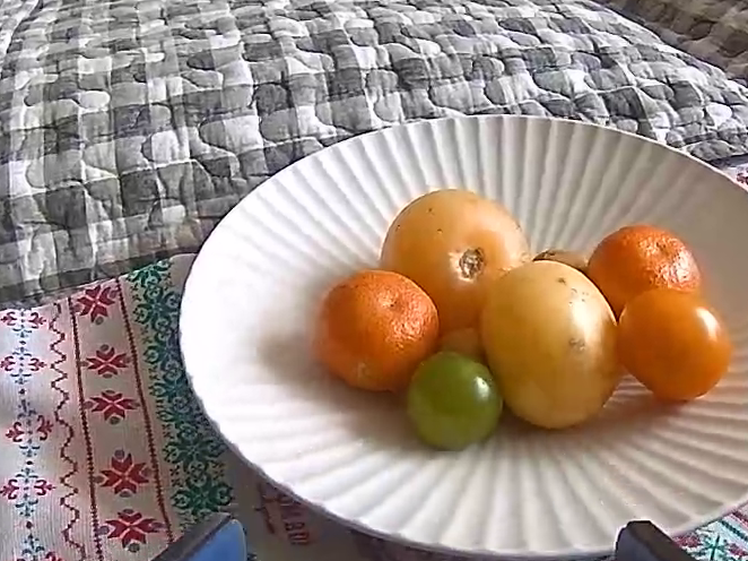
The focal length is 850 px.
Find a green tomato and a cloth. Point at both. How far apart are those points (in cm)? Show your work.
Green tomato: pixel (452, 399), depth ≈ 23.7 cm
Cloth: pixel (18, 445), depth ≈ 25.4 cm
Difference in the image plane ≈ 14.3 cm
Depth difference = 25.4 − 23.7 = 1.7 cm
Total distance = √(difference in the image plane² + depth difference²) = √(14.3² + 1.7²) = 14.4 cm
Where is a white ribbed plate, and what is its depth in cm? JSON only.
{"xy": [527, 495], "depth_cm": 22.2}
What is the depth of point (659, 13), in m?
0.486
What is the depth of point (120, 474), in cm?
25.0
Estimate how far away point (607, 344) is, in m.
0.243
